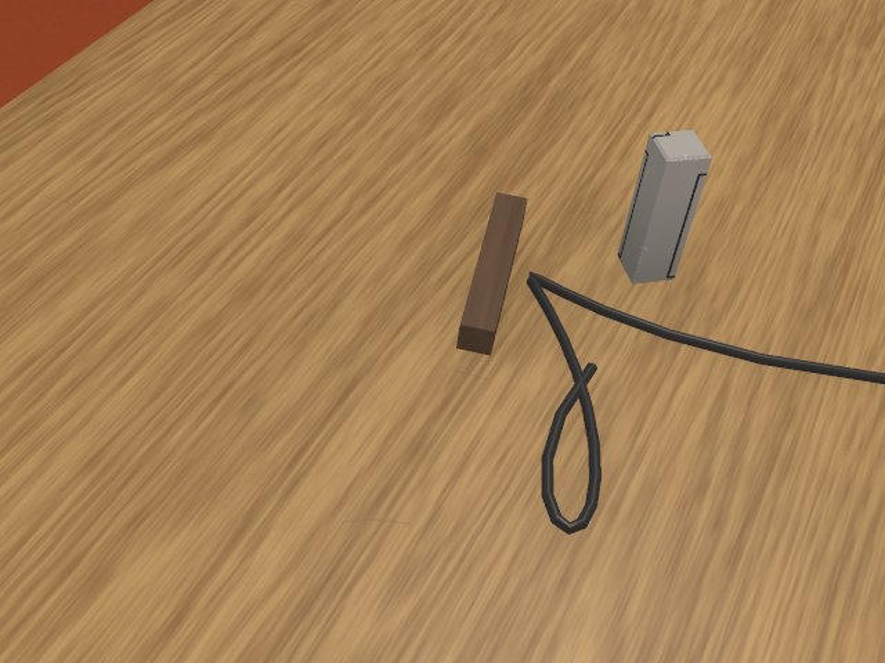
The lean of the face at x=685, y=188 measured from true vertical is 0°.
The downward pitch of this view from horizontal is 45°.
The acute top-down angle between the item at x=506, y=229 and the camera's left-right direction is 79°.
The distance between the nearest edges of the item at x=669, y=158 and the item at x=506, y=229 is 3.3 cm.
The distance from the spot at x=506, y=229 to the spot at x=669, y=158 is 6.0 cm.
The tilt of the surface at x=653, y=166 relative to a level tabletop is 90°.
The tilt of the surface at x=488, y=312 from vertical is 90°.
